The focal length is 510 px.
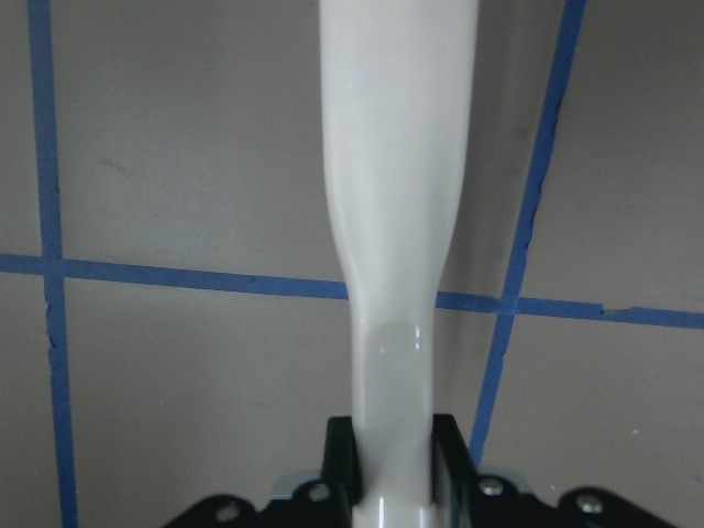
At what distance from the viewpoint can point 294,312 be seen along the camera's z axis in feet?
0.90

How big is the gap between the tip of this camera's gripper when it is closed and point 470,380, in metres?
0.14

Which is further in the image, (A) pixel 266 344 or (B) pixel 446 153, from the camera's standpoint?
(A) pixel 266 344

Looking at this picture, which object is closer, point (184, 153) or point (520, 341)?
point (184, 153)

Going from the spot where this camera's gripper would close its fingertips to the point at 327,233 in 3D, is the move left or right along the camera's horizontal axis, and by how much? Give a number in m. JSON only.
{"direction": "left", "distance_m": 0.027}

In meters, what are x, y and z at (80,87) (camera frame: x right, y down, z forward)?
(-0.128, -0.080, 0.233)

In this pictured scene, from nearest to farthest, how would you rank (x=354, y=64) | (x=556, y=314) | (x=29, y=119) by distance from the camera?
(x=354, y=64) → (x=29, y=119) → (x=556, y=314)

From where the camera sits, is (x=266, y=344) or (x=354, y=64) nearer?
(x=354, y=64)

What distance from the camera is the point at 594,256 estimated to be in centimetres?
27.5

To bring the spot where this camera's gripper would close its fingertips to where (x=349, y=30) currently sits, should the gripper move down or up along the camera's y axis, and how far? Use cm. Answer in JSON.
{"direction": "up", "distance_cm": 12.2}

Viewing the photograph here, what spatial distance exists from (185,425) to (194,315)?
0.226 ft

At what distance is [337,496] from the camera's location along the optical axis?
0.361 feet

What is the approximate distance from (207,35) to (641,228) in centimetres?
23.9

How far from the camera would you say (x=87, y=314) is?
26.7 cm

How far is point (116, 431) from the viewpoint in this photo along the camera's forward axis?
11.36 inches

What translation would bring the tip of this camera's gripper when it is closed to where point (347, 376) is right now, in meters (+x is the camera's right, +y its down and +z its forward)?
(-0.017, 0.006, 0.127)

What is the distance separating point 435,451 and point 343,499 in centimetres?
4.1

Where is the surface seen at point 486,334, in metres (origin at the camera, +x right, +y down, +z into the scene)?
(0.072, 0.042, 0.284)

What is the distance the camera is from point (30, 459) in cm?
29.0

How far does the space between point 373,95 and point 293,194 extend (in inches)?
4.74

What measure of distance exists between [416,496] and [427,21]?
0.13m

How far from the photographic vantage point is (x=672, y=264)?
279mm

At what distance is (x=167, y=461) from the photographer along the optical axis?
0.972ft

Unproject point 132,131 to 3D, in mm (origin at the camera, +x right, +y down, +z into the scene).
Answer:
(-107, -61, 241)

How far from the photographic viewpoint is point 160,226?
25.5 cm

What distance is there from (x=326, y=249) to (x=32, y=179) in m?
0.15

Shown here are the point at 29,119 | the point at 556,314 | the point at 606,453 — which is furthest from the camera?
the point at 606,453
